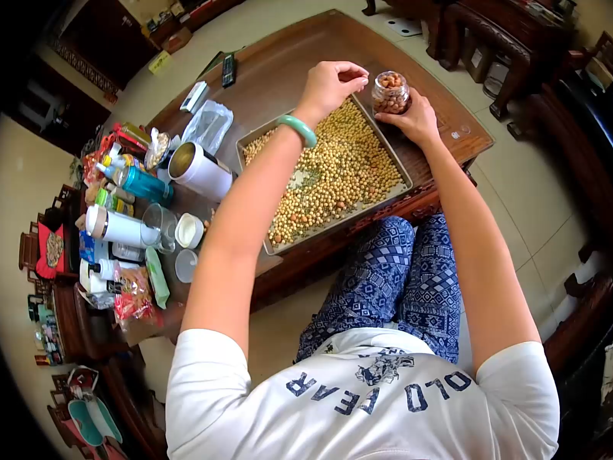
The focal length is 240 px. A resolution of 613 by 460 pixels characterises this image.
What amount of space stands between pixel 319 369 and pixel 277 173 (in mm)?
265

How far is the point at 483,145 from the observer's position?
36.8cm

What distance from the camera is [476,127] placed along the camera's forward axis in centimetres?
37.7

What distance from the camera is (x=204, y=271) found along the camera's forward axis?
25.8cm

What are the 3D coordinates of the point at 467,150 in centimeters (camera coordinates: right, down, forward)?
(32.4, -16.6, 37.7)

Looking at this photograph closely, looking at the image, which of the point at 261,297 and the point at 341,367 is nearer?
the point at 341,367

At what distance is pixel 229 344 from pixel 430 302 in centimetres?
42.0

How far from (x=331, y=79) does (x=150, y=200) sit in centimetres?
54.1

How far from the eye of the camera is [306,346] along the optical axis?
0.520 metres

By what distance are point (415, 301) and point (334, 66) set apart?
497 millimetres

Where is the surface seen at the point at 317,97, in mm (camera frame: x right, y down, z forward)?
(10, -188, 295)

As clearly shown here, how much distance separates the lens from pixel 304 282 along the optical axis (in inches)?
26.47

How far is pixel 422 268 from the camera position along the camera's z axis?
0.468m

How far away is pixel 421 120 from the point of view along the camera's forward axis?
1.167 ft

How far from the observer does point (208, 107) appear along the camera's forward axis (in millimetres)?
510

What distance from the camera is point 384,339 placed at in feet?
1.301

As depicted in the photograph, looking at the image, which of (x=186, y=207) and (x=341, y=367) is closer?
(x=341, y=367)

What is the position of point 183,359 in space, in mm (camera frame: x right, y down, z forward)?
(-128, 126, 185)

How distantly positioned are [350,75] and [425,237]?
37.1 cm

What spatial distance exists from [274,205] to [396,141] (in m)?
0.288
